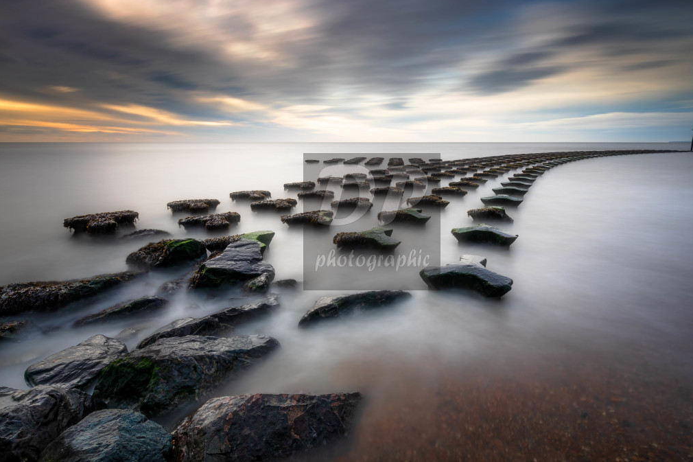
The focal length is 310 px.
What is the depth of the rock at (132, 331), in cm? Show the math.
Edges: (116, 339), (154, 322)
True size ≈ 33.9 cm
Apparent size = √((154 - 116)² + (339 - 322)²) = 42 px
Distance = focal length × true size / apparent size = 310 × 33.9 / 42 = 250.2 cm
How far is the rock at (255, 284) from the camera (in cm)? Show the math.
Edges: (244, 289), (270, 276)
True size ≈ 29.8 cm
Apparent size = √((270 - 244)² + (289 - 276)²) = 29 px
Distance = focal length × true size / apparent size = 310 × 29.8 / 29 = 318.6 cm
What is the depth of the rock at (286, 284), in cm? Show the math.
Edges: (273, 283), (299, 283)
True size ≈ 27.8 cm
Apparent size = 299 - 273 = 26 px
Distance = focal length × true size / apparent size = 310 × 27.8 / 26 = 331.5 cm
